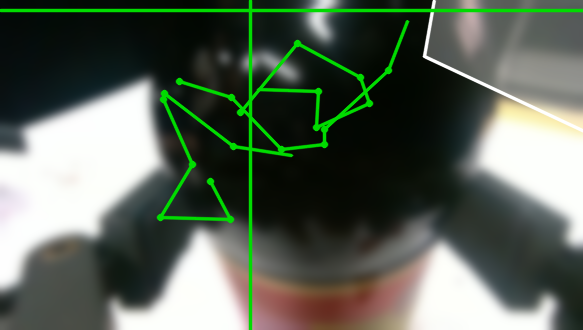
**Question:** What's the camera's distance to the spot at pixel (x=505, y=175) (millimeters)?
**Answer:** 260 mm.

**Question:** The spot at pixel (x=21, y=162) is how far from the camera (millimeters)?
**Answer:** 337 mm.

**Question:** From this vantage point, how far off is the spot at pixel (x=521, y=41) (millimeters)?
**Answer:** 1306 mm.

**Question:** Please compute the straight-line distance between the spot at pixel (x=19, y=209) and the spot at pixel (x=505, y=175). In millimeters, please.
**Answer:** 439 mm.

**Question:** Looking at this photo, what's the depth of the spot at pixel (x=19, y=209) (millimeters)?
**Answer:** 274 mm.

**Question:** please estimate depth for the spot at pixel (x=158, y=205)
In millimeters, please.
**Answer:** 75 mm.

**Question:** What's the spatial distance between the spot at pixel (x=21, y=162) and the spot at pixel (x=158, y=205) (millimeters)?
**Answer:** 379 mm.

